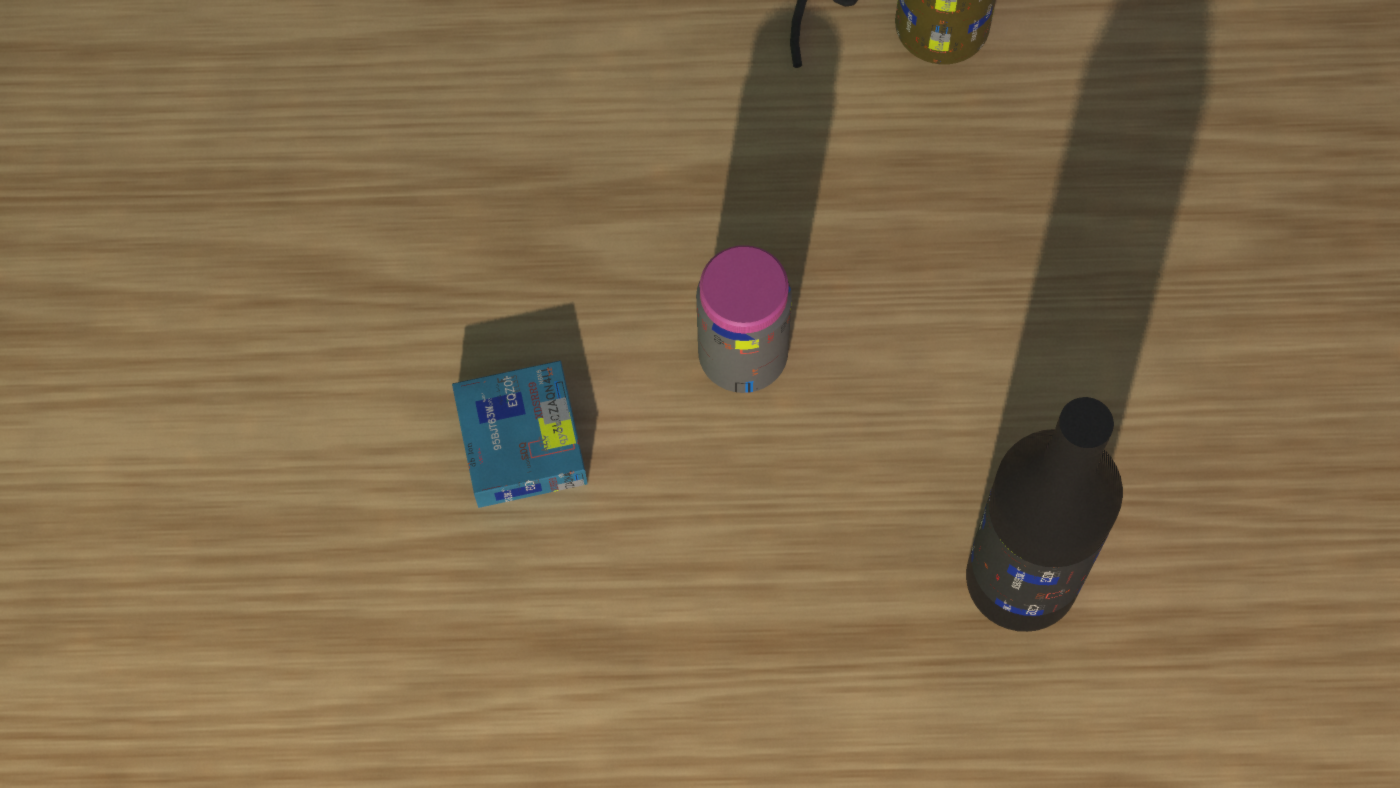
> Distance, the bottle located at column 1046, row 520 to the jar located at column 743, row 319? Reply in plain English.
0.8 ft or so.
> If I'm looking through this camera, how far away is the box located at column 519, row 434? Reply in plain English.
It's 5.2 ft away.
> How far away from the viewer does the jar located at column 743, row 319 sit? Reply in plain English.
Close to 4.9 ft.
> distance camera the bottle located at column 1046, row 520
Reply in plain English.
The depth is 4.5 ft.
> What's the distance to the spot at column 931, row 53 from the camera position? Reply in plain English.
The camera is 5.5 ft from the spot at column 931, row 53.
